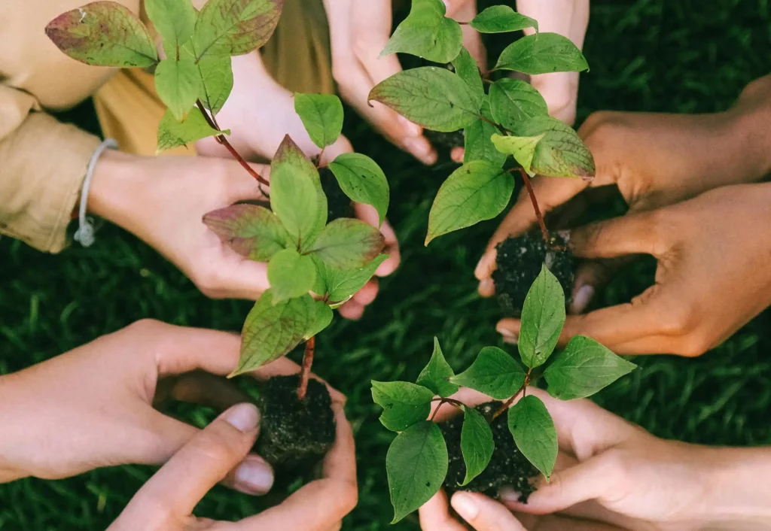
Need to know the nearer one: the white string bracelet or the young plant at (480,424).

young plant

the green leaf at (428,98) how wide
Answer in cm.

2.4

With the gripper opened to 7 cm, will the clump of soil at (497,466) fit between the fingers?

Yes.

